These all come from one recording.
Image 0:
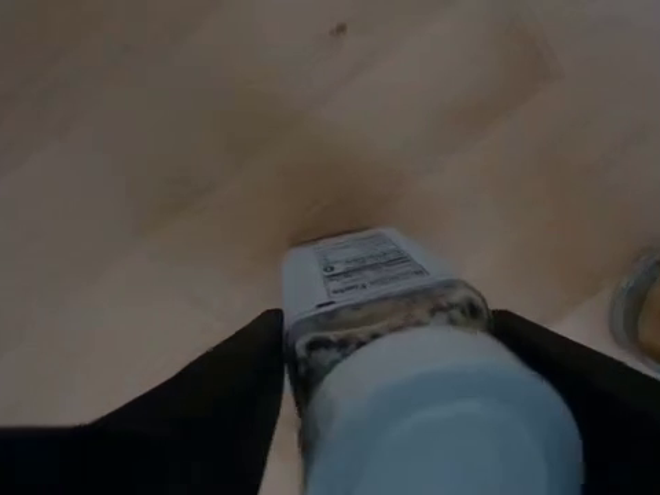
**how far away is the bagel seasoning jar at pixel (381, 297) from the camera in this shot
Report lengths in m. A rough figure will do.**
0.10

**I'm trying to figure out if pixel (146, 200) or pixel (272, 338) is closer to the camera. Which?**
pixel (272, 338)

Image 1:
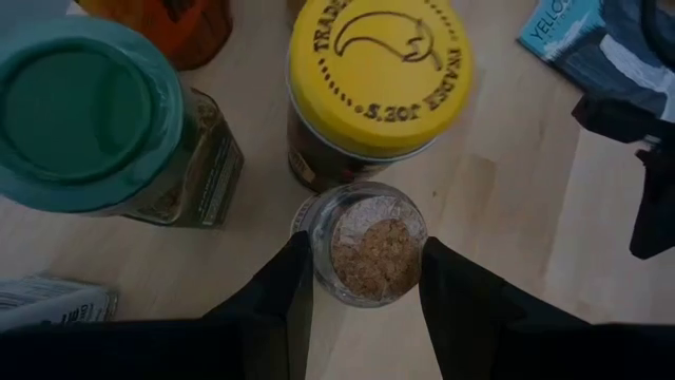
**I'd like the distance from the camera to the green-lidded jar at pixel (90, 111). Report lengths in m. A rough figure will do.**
0.08

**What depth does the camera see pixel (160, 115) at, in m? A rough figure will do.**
0.08

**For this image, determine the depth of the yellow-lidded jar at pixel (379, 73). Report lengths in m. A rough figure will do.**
0.08

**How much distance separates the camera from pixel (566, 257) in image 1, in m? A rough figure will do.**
0.37

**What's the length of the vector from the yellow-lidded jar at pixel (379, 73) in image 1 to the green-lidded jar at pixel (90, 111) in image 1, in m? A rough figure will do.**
0.07

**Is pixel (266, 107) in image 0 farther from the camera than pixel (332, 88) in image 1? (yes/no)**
Yes.

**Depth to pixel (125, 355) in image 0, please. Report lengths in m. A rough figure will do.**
0.17

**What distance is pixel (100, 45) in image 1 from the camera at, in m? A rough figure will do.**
0.08

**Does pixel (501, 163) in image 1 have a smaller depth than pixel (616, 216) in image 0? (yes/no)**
No.

